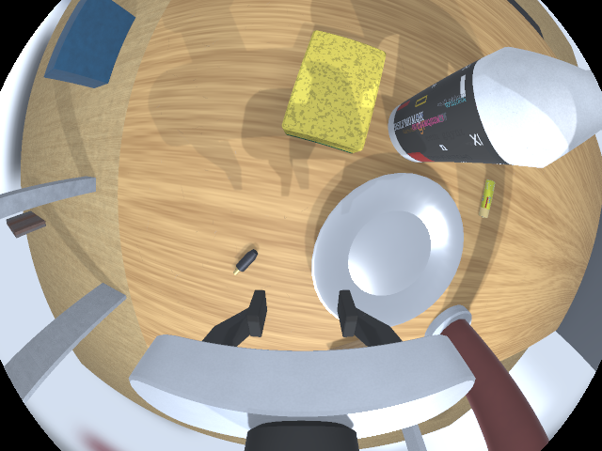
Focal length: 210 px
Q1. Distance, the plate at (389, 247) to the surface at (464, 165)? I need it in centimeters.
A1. 14.3 centimeters

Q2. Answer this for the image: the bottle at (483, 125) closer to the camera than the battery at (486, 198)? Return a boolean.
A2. true

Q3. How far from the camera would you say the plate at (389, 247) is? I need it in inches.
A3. 8.4 inches

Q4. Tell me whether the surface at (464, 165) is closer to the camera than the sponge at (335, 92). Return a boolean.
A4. false

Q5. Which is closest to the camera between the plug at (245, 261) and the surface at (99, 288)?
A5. the plug at (245, 261)

